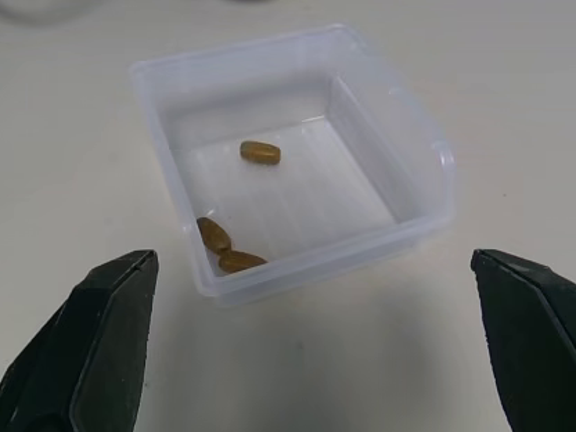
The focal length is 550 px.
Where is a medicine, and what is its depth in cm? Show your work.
Pixel: (262, 154)
Endpoints: (239, 148), (280, 157)
Size in pixels = sqrt((280 - 239)^2 + (157 - 148)^2) = 42 px
Actual size: about 2.0 cm
Depth = focal length * actual size / size in pixels = 550 * 2.0 / 42 = 26.2 cm
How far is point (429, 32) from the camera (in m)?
0.337
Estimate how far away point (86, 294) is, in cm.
10.0
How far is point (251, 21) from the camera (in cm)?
34.5
